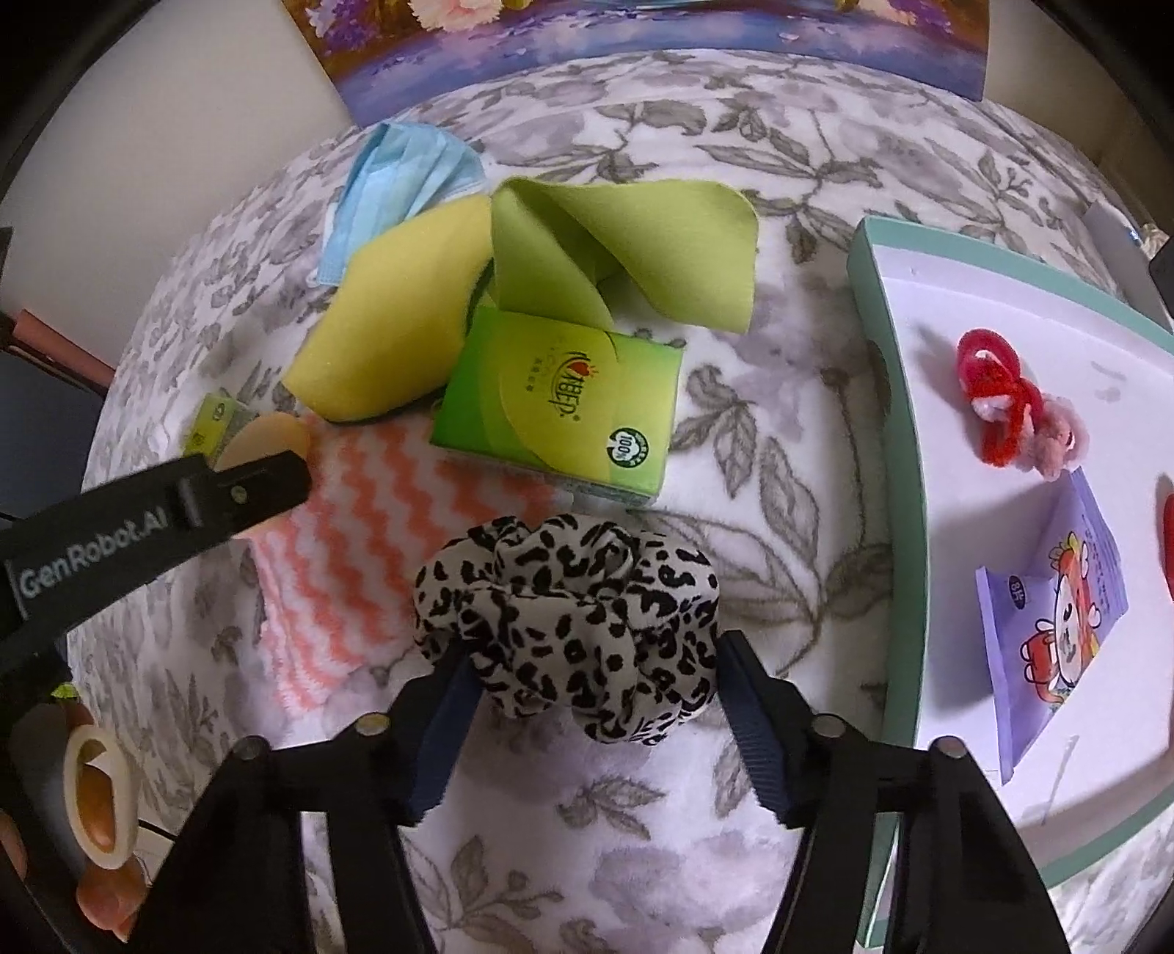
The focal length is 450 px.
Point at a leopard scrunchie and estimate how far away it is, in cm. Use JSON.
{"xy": [593, 617], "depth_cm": 9.6}
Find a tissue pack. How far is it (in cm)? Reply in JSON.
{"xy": [572, 402], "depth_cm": 11.5}
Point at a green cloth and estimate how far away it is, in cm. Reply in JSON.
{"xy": [687, 240], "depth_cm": 8.5}
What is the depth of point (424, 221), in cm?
14.8
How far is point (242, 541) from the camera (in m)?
0.178
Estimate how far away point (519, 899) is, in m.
0.114
